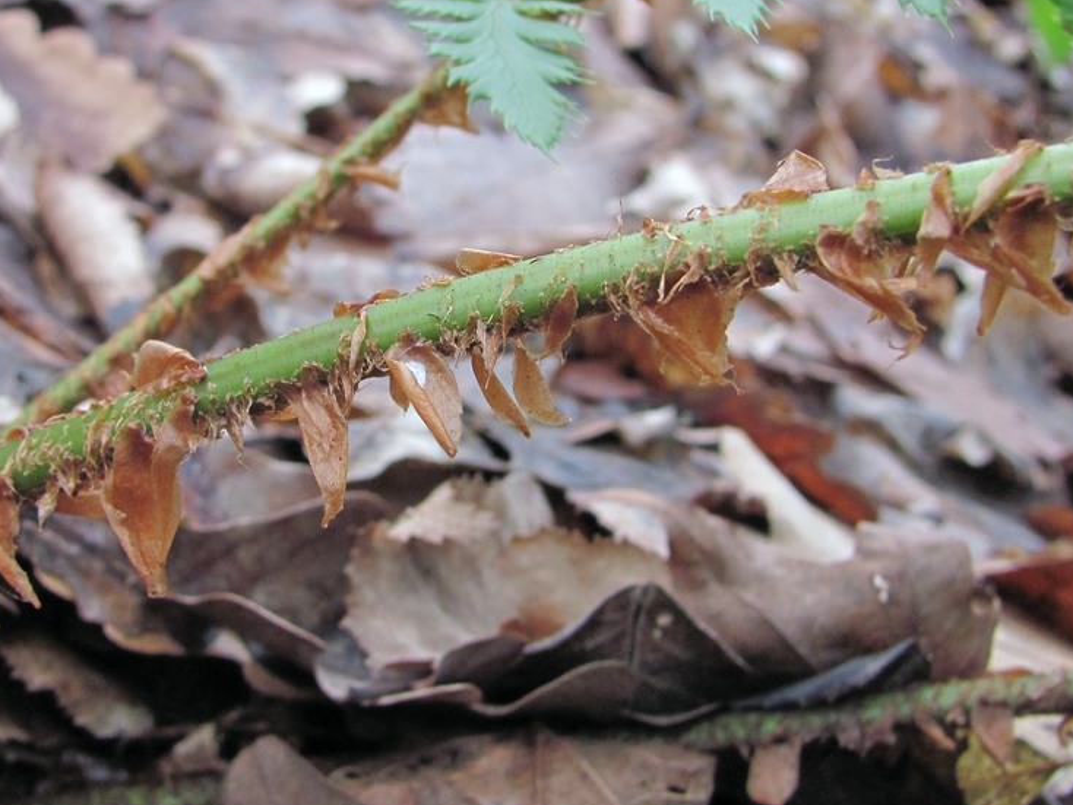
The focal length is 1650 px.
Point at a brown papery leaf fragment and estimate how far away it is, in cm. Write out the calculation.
Position in the image: (145, 501)
Edge pixels: (141, 430), (149, 595)
Size in pixels = sqrt((149 - 141)**2 + (595 - 430)**2) = 165 px
Physical size ~ 1.3 cm
Distance from the camera = focal length * physical size / size in pixels = 1650 * 1.3 / 165 = 13.0 cm
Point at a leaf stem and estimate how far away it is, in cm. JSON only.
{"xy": [424, 322], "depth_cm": 12.4}
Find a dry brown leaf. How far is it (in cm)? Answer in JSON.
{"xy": [65, 88], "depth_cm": 25.9}
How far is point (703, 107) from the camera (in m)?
0.353
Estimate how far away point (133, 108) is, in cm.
25.6
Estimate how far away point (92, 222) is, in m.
0.232
